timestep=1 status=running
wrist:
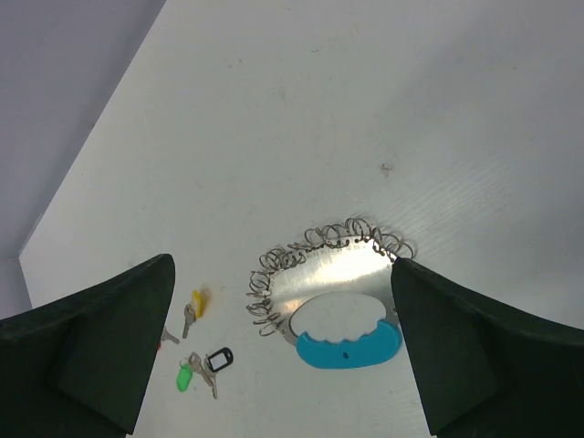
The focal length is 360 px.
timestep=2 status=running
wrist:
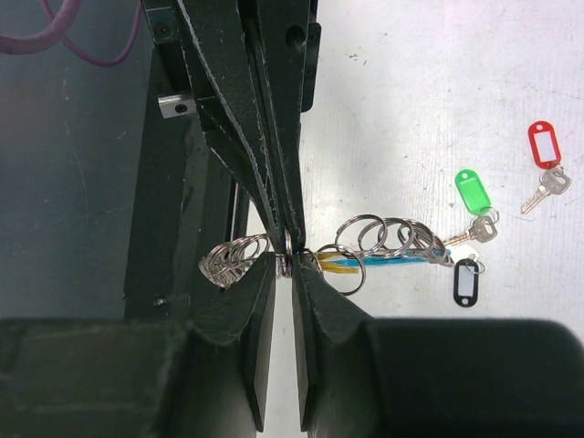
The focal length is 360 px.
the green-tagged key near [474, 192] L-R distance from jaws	Right 19.0 cm
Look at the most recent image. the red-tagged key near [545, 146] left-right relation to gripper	Right
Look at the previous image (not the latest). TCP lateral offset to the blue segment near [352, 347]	Right 6.2 cm
